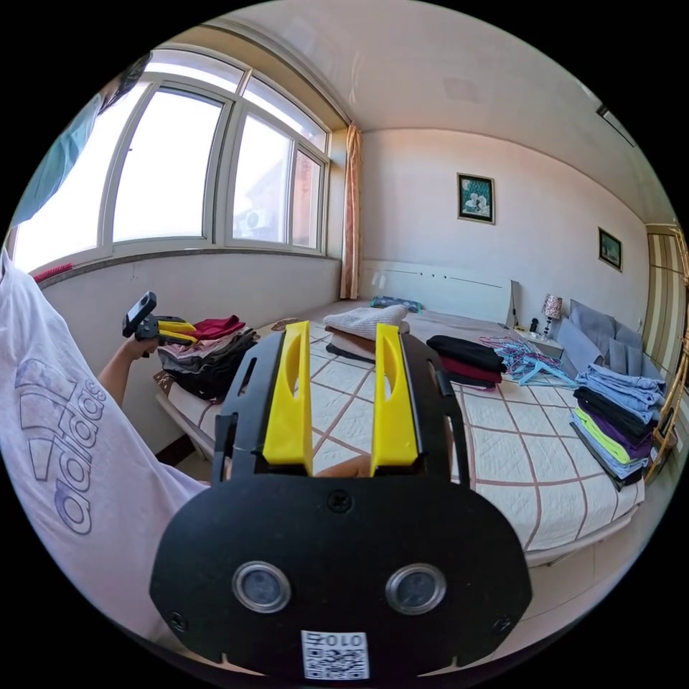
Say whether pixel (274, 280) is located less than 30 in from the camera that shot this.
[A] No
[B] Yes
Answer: [A] No
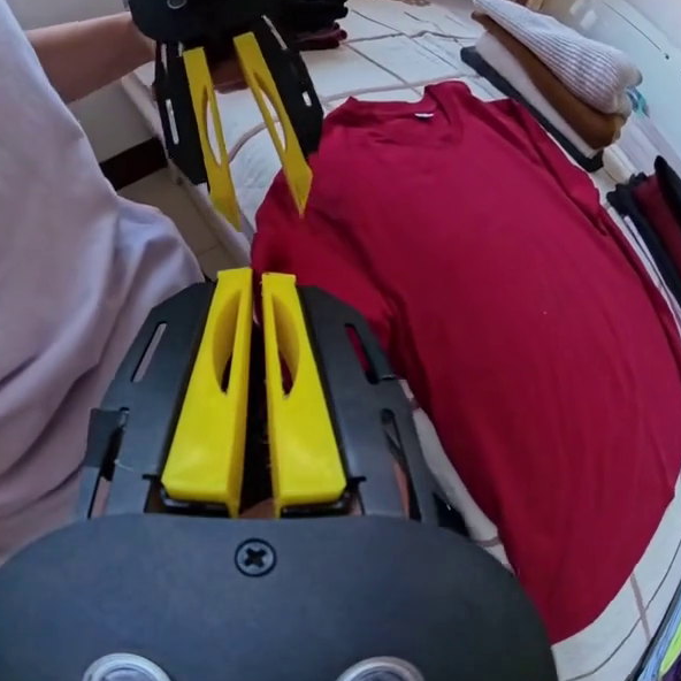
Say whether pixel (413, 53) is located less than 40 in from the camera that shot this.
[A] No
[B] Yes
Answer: [B] Yes
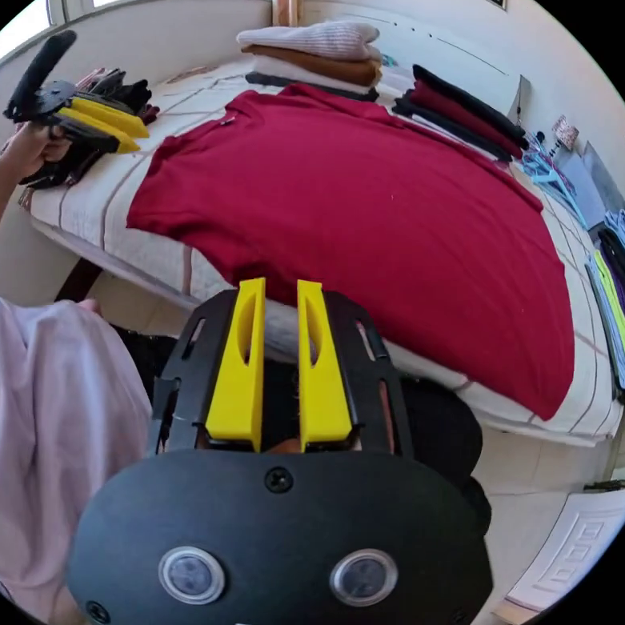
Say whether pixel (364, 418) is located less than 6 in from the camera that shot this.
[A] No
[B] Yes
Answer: [B] Yes
